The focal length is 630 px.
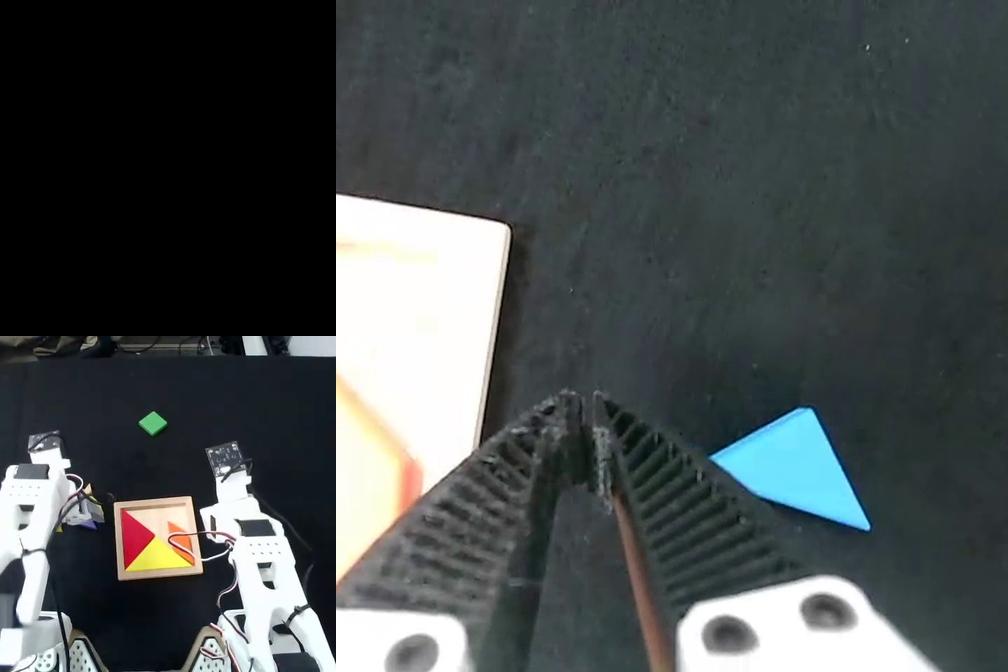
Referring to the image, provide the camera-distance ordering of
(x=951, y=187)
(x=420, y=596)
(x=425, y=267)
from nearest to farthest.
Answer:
(x=420, y=596) < (x=425, y=267) < (x=951, y=187)

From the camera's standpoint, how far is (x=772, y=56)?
0.173 metres

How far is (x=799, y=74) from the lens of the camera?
0.174 meters

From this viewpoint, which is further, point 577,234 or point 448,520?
point 577,234

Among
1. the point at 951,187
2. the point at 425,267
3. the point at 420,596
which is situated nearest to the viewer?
the point at 420,596

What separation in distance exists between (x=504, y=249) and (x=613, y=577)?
0.284 ft

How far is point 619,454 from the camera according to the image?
112 millimetres

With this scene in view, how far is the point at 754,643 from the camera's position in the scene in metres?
0.077

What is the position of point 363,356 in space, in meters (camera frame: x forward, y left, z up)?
(0.152, 0.076, -0.005)

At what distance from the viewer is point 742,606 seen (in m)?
0.080

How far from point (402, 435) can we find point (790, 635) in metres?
0.110

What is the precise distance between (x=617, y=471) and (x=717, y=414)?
2.29 inches

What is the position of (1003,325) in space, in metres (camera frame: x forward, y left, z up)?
(0.178, -0.089, 0.003)

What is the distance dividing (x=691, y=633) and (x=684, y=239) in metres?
0.109

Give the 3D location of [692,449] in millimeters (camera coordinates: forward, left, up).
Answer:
(111, -3, -20)

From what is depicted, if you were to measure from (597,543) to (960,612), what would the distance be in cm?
9.7

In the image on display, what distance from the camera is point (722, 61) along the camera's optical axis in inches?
6.72

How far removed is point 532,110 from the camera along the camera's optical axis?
0.163 m

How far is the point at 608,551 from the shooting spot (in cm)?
16.0

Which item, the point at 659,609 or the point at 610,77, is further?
the point at 610,77

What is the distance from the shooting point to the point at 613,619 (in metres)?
0.159

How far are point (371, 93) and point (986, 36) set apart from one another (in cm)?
16.7
